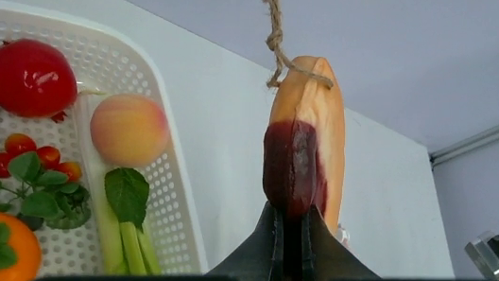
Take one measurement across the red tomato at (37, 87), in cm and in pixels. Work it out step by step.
True span ~ 7.3 cm
Endpoints: (37, 41), (37, 116)
Span in pixels = 116 - 41 = 75 px
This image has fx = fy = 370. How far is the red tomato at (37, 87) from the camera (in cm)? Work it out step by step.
Depth = focal length * true span / span in pixels = 370 * 7.3 / 75 = 36.0 cm
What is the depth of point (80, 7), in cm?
48.5
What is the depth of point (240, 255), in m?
0.09
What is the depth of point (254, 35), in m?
0.61
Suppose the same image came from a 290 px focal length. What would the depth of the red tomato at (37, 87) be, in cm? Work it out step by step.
Depth = focal length * true span / span in pixels = 290 * 7.3 / 75 = 28.2 cm
